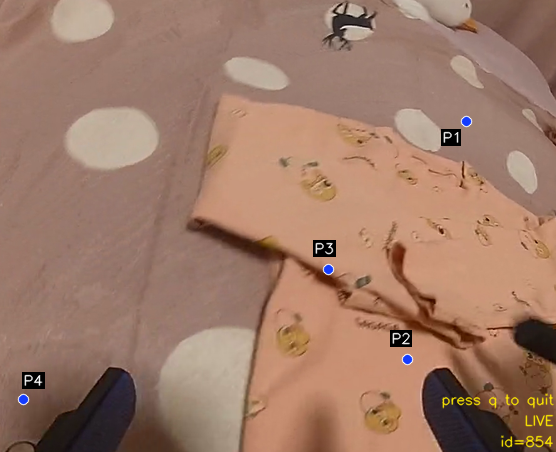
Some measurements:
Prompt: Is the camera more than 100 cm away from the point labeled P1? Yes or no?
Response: No

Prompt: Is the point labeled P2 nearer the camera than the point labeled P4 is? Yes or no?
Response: No

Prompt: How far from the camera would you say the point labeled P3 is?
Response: Approx. 23.0 cm

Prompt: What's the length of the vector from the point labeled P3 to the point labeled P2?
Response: Approx. 7.7 cm

